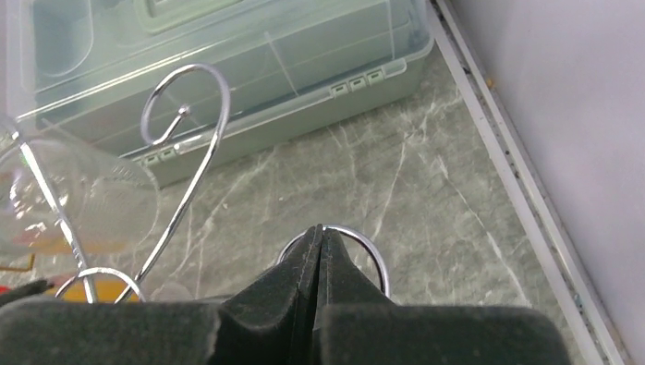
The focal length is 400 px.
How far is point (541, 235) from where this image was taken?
455 millimetres

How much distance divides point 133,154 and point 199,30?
0.571 ft

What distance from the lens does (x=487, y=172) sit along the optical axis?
478 mm

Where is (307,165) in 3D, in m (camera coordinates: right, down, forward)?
(-0.020, -0.022, 0.531)

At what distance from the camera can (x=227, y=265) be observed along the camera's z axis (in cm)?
51.1

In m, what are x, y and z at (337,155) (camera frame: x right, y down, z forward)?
(0.020, -0.035, 0.527)

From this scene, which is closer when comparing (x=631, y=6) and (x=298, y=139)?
(x=631, y=6)

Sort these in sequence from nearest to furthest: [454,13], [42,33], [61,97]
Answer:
[61,97] < [42,33] < [454,13]

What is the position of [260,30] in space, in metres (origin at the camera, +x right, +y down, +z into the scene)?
(-0.055, -0.135, 0.358)

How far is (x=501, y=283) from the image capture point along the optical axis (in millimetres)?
437

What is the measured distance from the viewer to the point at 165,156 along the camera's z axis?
17.79 inches

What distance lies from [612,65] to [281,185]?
0.374 m

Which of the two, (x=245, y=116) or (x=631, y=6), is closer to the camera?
(x=631, y=6)

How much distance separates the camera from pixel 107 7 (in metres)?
0.393

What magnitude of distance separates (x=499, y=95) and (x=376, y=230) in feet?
0.848

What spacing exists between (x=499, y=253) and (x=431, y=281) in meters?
0.084

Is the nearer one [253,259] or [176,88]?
[176,88]

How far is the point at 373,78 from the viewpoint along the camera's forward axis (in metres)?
0.425

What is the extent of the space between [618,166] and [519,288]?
165 mm

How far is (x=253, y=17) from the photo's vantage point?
0.355m

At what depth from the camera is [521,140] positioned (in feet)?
1.689

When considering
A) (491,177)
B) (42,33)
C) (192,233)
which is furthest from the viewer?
(192,233)

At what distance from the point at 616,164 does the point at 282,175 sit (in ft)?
1.207
